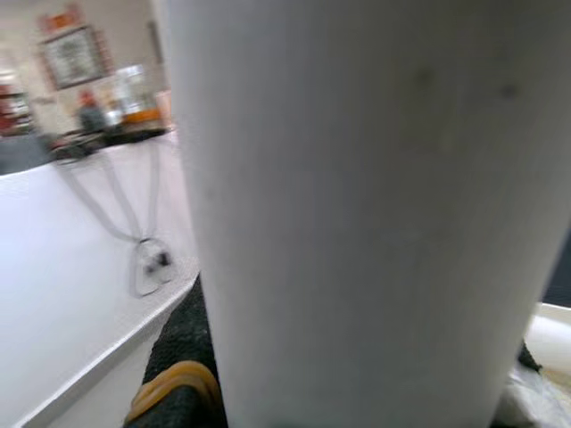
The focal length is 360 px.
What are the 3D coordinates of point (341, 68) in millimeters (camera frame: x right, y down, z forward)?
(7, -16, 40)

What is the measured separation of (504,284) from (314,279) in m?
0.027

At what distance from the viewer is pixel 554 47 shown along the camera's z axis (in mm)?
40

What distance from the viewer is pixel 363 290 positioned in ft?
0.162

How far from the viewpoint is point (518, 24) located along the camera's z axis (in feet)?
0.125

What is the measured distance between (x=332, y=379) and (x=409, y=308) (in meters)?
0.017

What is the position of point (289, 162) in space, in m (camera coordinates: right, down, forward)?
(0.001, -0.006, 0.045)

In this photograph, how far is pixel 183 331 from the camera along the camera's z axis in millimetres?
70

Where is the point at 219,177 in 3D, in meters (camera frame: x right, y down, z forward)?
(-0.009, -0.005, 0.050)

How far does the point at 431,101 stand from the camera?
40 millimetres

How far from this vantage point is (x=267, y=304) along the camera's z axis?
54 millimetres

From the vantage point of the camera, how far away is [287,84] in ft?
0.137

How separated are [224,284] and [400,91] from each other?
3.8cm

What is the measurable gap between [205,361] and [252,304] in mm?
21

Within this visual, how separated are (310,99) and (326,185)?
10 mm

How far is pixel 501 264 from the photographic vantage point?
0.160ft

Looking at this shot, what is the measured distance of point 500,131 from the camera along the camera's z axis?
42 millimetres
